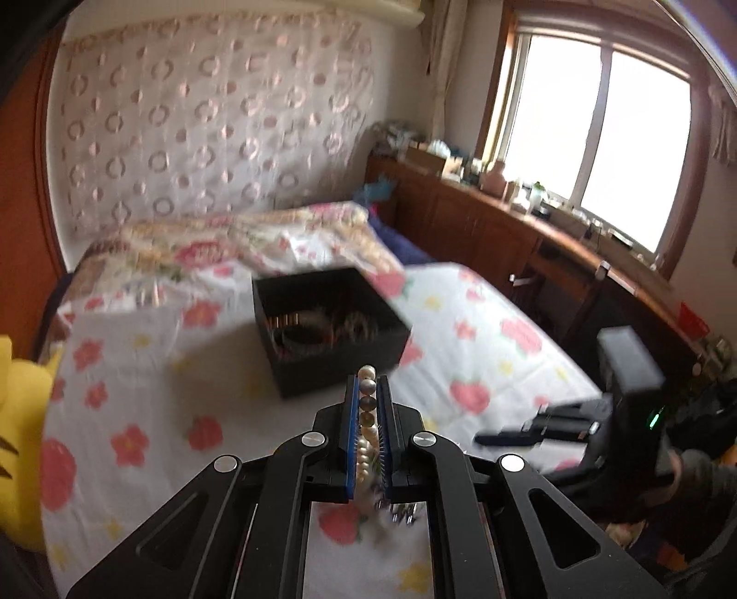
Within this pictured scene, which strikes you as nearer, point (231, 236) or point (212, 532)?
point (212, 532)

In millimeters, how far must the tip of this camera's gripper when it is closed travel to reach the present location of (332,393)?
140

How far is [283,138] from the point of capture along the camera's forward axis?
1.639m

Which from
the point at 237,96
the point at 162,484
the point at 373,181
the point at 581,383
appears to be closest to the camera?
the point at 162,484

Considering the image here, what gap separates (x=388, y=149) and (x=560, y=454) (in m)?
2.199

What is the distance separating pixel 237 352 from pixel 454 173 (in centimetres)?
183.1

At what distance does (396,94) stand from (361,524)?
251.8 cm

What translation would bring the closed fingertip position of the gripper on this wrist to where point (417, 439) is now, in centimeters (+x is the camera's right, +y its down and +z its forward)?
(1.4, 0.1, -5.7)

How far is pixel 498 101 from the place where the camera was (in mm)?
1408

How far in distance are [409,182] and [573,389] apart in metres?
1.775

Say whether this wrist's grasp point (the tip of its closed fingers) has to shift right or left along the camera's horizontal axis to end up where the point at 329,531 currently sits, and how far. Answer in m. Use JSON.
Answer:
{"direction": "left", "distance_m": 0.028}

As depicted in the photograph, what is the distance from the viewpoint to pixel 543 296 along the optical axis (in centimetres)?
147.0

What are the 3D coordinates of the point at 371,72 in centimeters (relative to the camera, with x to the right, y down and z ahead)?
(2.1, -181.3, 155.6)

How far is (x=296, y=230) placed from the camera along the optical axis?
1.177 m

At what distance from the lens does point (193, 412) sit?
0.209 m

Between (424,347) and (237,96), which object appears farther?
(237,96)

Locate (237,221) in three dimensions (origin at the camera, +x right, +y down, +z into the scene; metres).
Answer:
(-0.600, -0.425, 1.162)

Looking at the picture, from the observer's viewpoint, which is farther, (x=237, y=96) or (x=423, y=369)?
(x=237, y=96)

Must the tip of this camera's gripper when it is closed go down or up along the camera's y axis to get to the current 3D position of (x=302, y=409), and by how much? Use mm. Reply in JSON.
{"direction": "down", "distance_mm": 52}

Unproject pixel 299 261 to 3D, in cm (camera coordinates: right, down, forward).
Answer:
(-23.9, -18.0, 95.8)

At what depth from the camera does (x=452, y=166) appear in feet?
5.290

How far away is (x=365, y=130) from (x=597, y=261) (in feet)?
6.033

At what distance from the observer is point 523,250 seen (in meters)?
1.229

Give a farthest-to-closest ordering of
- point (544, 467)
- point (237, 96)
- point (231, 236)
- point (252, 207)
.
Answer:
point (252, 207) > point (237, 96) > point (231, 236) > point (544, 467)

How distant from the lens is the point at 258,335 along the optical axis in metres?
0.302

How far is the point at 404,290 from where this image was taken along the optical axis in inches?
16.70

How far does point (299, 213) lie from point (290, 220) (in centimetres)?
8.2
